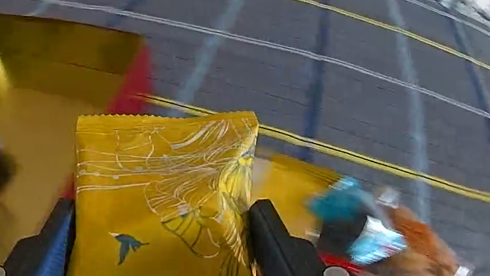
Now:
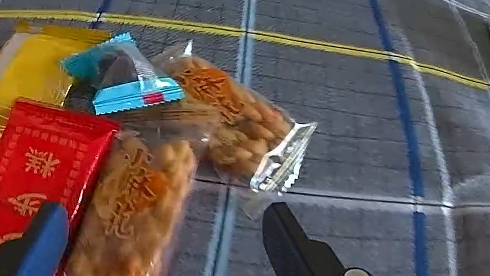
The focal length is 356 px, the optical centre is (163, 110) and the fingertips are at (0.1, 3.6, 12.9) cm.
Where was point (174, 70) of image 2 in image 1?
[392, 219]
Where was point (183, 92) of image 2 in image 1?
[405, 243]
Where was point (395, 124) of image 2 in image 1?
out of view
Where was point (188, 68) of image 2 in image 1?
[404, 220]
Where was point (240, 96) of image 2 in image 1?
[436, 247]
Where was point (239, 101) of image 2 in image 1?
[435, 250]
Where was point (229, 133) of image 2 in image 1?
out of view
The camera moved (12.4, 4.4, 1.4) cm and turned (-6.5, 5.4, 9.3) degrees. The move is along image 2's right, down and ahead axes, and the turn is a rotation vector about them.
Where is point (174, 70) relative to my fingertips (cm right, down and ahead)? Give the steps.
Match in image 1: (392, 219)
Lens distortion: too large to triangulate
Depth ≈ 18.1 cm
Right of the camera = (x − centre x) × depth / focal length = (174 − 163) × 18.1 / 356 = 0.6 cm
Down from the camera = (y − centre y) × depth / focal length = (70 − 110) × 18.1 / 356 = -2.0 cm
Offset = (right, down, depth) − fingertips = (0.6, -2.0, 18.1) − (0.1, 3.6, 12.9) = (0.5, -5.6, 5.2) cm
If I closed now, would that point be between the fingertips? no
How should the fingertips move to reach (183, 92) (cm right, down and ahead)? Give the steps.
Match in image 1: (405, 243)
Lens distortion: too large to triangulate
Depth ≈ 17.1 cm
Right of the camera = (x − centre x) × depth / focal length = (183 − 163) × 17.1 / 356 = 1.0 cm
Down from the camera = (y − centre y) × depth / focal length = (92 − 110) × 17.1 / 356 = -0.9 cm
Offset = (right, down, depth) − fingertips = (1.0, -0.9, 17.1) − (0.1, 3.6, 12.9) = (0.9, -4.5, 4.2) cm
If I closed now, would that point be between the fingertips? no
